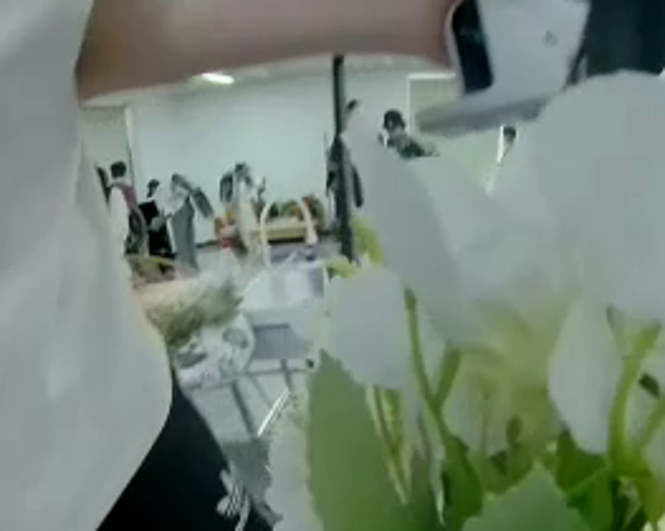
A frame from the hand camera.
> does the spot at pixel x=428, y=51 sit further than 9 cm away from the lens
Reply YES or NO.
YES
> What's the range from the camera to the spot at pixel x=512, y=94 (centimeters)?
14.2 cm
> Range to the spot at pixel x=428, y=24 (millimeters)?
163 mm
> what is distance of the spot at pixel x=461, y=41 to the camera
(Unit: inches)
6.1 in
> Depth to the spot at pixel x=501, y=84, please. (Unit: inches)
5.6 in
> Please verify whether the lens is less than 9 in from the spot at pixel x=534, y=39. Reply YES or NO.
YES
